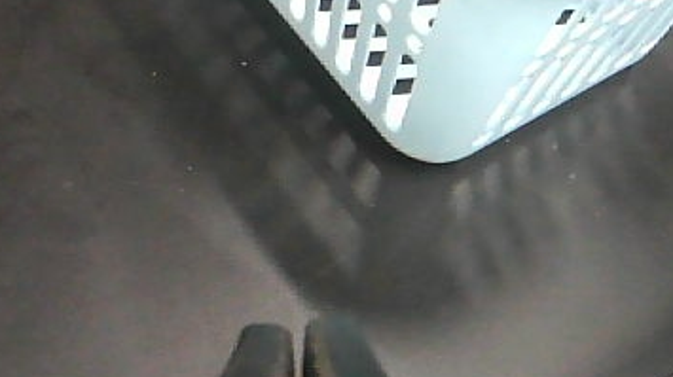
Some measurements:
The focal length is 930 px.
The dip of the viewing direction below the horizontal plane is 57°.
